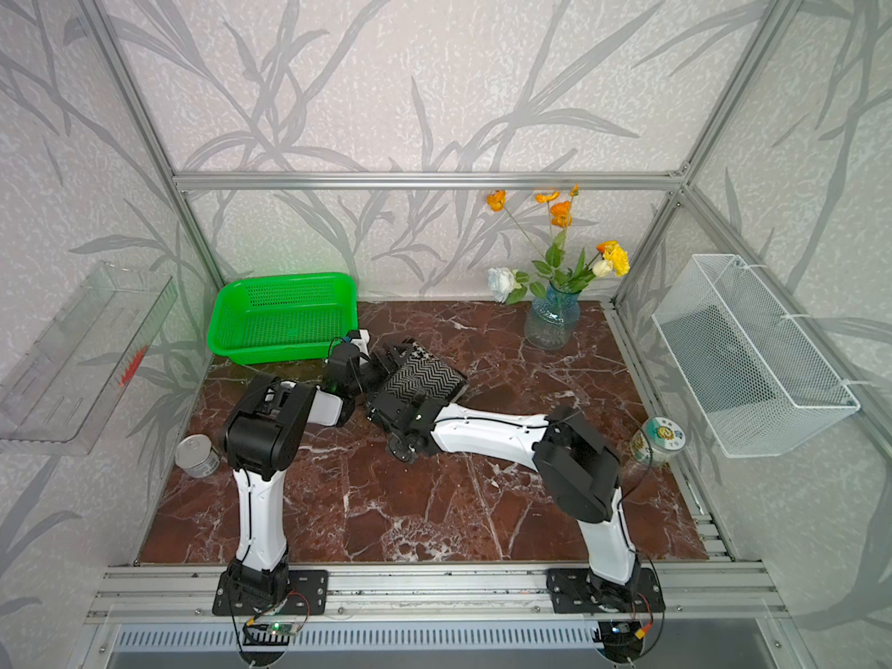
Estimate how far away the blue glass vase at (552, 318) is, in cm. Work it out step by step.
Real size: about 13.1 cm
Edge pixels: (525, 312), (578, 323)
Apparent size = sqrt((578 - 525)^2 + (323 - 312)^2) = 54 px
Focal length: about 410 px
Distance from the camera = focal length * real size / apparent size = 410 * 13.1 / 54 = 99.5 cm
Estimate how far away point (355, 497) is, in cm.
86.8
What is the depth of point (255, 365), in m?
1.085
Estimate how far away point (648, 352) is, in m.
1.153
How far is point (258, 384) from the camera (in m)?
0.597
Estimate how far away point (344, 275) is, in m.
1.183
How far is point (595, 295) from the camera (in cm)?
127.5
